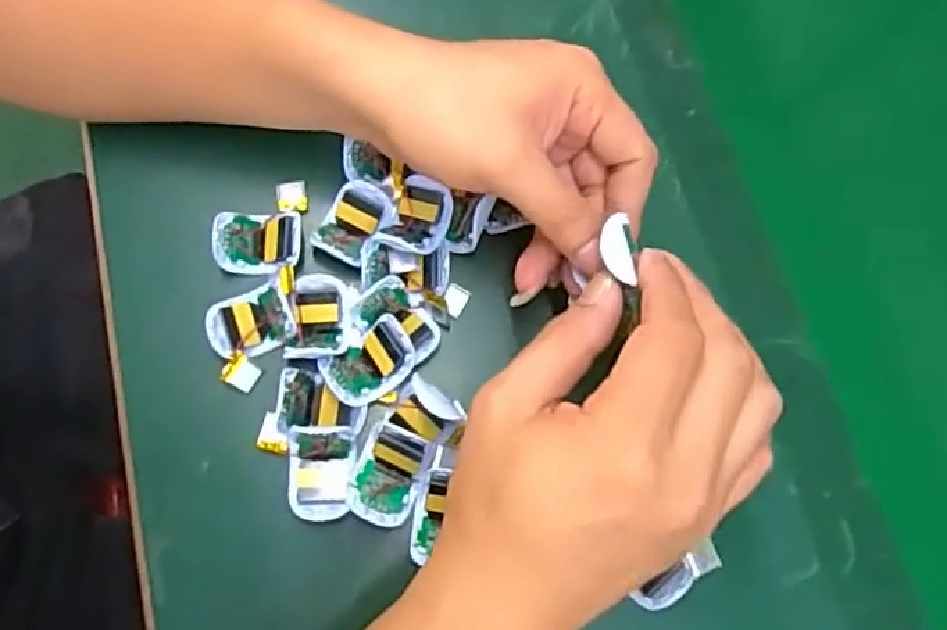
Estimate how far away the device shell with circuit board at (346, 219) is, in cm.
39.1
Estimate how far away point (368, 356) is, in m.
0.355
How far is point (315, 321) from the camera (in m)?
0.364
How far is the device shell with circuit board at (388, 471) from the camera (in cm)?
35.2
